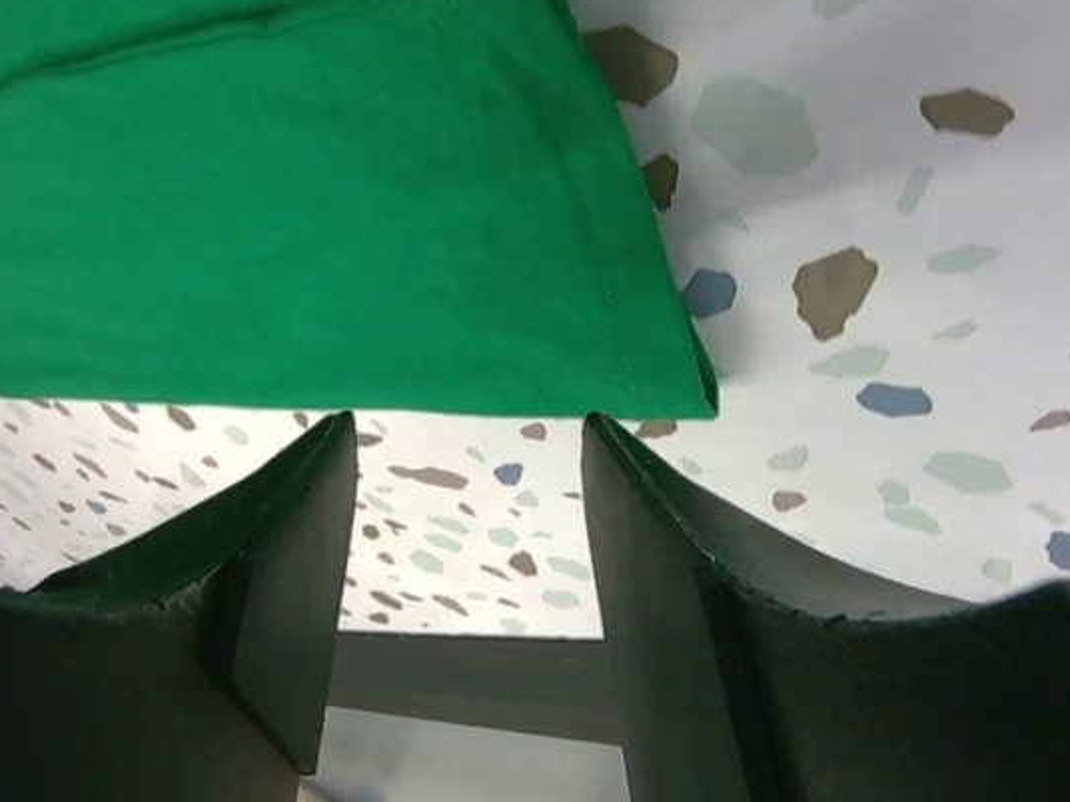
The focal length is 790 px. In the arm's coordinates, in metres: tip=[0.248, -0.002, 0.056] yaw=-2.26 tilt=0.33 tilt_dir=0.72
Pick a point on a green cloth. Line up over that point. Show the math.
Green cloth: at (234, 124)
Going straight down, the gripper lands at: (537, 265)
Gap right in the picture ≈ -0.073 m
Gap up in the picture ≈ 0.023 m
Picture right, in the arm's axes = (cos(yaw), sin(yaw)) = (cos(-2.26), sin(-2.26)) = (-0.636, -0.772)
Picture up, in the arm's axes = (-sin(yaw), cos(yaw)) = (0.772, -0.636)
Move = gap right · picture right + gap up · picture up = -0.073 · (-0.636, -0.772) + 0.023 · (0.772, -0.636) = (0.064, 0.042) m
Goal = tip + move = (0.248, -0.002) + (0.064, 0.042) = (0.312, 0.040) m
Distance to move = √(0.064² + 0.042²) = 0.077 m
Lined up before the move (within 0.02 m)? 0.077 ≥ 0.02, so no
